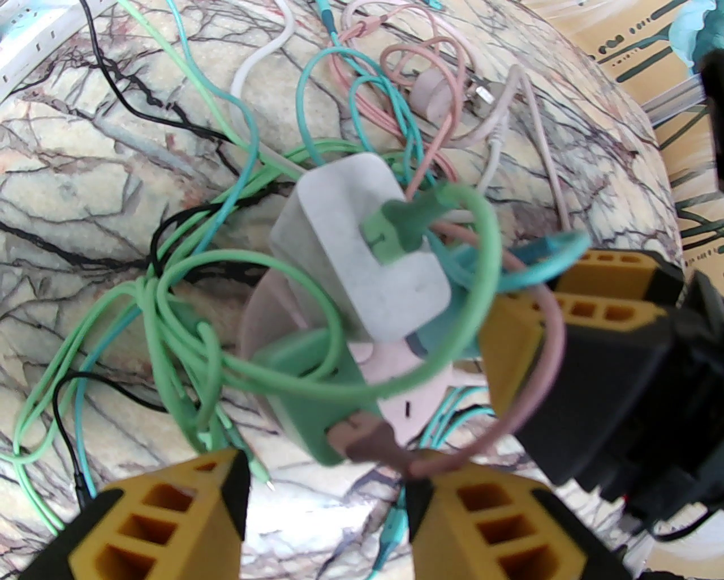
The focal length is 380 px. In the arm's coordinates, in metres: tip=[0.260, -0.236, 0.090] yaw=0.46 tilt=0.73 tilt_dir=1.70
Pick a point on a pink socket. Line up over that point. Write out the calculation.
Pink socket: at (419, 407)
Spot straight below the gripper: (302, 447)
Error right in the picture ~ 0.066 m
Error up in the picture ~ 0.003 m
Picture right, in the arm's axes = (cos(yaw), sin(yaw)) = (cos(0.46), sin(0.46)) = (0.896, 0.444)
Picture up, in the arm's axes = (-sin(yaw), cos(yaw)) = (-0.444, 0.896)
Move = error right * picture right + error up * picture up = 0.066 * (0.896, 0.444) + 0.003 * (-0.444, 0.896) = (0.058, 0.032) m
Target = tip + move = (0.260, -0.236) + (0.058, 0.032) = (0.318, -0.204) m
Length of the move = sqrt(0.058**2 + 0.032**2) = 0.066 m
Lined up before moving (within 0.02 m)? 0.066 >= 0.02, so no
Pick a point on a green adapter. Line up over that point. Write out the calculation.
Green adapter: at (315, 420)
Spot straight below the gripper: (302, 447)
Error right in the picture ~ 0.003 m
Error up in the picture ~ 0.009 m
Picture right, in the arm's axes = (cos(yaw), sin(yaw)) = (cos(0.46), sin(0.46)) = (0.896, 0.444)
Picture up, in the arm's axes = (-sin(yaw), cos(yaw)) = (-0.444, 0.896)
Move = error right * picture right + error up * picture up = 0.003 * (0.896, 0.444) + 0.009 * (-0.444, 0.896) = (-0.001, 0.009) m
Target = tip + move = (0.260, -0.236) + (-0.001, 0.009) = (0.259, -0.227) m
Length of the move = sqrt((-0.001)**2 + 0.009**2) = 0.009 m
Lined up before moving (within 0.02 m)? 0.009 < 0.02, so yes
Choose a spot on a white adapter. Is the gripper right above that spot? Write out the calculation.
White adapter: at (362, 255)
Spot straight below the gripper: (302, 447)
Error right in the picture ~ 0.014 m
Error up in the picture ~ 0.053 m
Picture right, in the arm's axes = (cos(yaw), sin(yaw)) = (cos(0.46), sin(0.46)) = (0.896, 0.444)
Picture up, in the arm's axes = (-sin(yaw), cos(yaw)) = (-0.444, 0.896)
Move = error right * picture right + error up * picture up = 0.014 * (0.896, 0.444) + 0.053 * (-0.444, 0.896) = (-0.011, 0.054) m
Target = tip + move = (0.260, -0.236) + (-0.011, 0.054) = (0.249, -0.182) m
Length of the move = sqrt((-0.011)**2 + 0.054**2) = 0.055 m
Lined up (within 0.02 m)? 0.055 >= 0.02, so no
